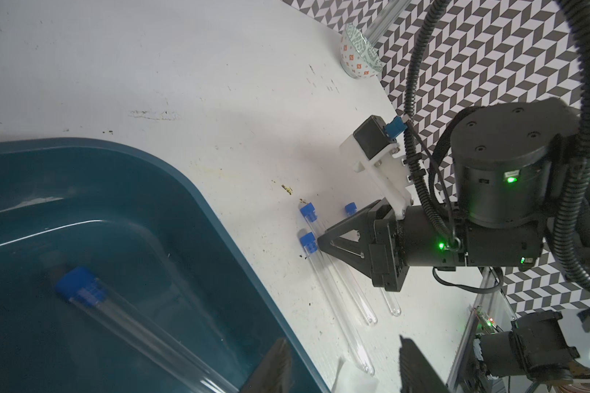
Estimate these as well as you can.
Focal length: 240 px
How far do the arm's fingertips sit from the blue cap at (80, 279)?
Around 6 inches, I'd say.
